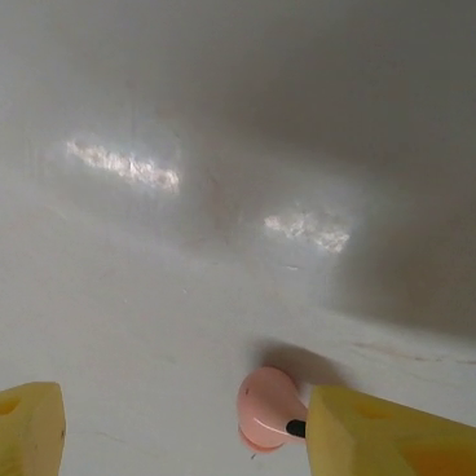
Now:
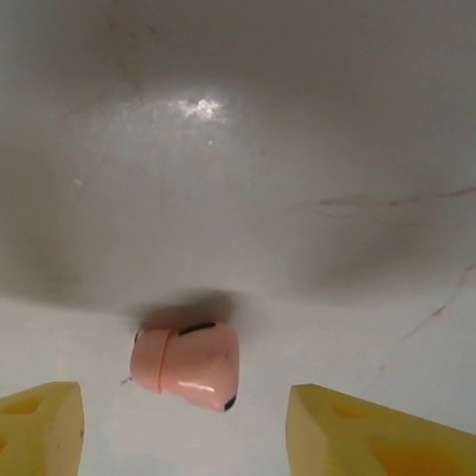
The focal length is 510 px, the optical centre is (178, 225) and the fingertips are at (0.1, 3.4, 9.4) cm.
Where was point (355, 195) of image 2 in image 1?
[383, 344]
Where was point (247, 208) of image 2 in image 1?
[299, 336]
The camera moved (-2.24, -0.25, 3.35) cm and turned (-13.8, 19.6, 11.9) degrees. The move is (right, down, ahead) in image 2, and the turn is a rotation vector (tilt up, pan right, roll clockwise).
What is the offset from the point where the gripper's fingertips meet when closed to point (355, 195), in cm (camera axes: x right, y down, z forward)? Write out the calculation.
Match in image 1: (383, 344)
Lens distortion: small
Corrected for the turn = (383, 344) rotated by (13.8, -19.6, -11.9) degrees = (203, 191)
Disparity in x = 203 - 355 = -152 px
Pixels from centre = 203 - 178 = 25 px
Depth = (focal length * move right - pixels from centre * move ahead) / disparity = (510 * (-2.24) - 25 * 3.35) / (-152) = (-1142.4 - 83.75) / (-152) = -1226.15 / (-152) = 8.1 cm
Right of the camera = (x - centre x) * depth / focal length = (355 - 178) * 8.1 / 510 = 2.8 cm
Down from the camera = (y - centre y) * depth / focal length = (195 - 225) * 8.1 / 510 = -0.5 cm
From the fingertips = (right, down, depth) - fingertips = (2.8, -0.5, 8.1) - (0.1, 3.4, 9.4) = (2.7, -3.9, -1.3) cm
Between the fingers? no
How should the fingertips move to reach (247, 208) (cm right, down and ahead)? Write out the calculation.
Match in image 1: (299, 336)
Lens distortion: small
Corrected for the turn = (299, 336) rotated by (13.8, -19.6, -11.9) degrees = (129, 202)
Disparity in x = 129 - 247 = -118 px
Pixels from centre = 129 - 178 = -49 px
Depth = (focal length * move right - pixels from centre * move ahead) / disparity = (510 * (-2.24) - (-49) * 3.35) / (-118) = (-1142.4 - (-164.15)) / (-118) = -978.25 / (-118) = 8.3 cm
Right of the camera = (x - centre x) * depth / focal length = (247 - 178) * 8.3 / 510 = 1.1 cm
Down from the camera = (y - centre y) * depth / focal length = (208 - 225) * 8.3 / 510 = -0.3 cm
From the fingertips = (right, down, depth) - fingertips = (1.1, -0.3, 8.3) - (0.1, 3.4, 9.4) = (1.0, -3.7, -1.1) cm
Between the fingers? no
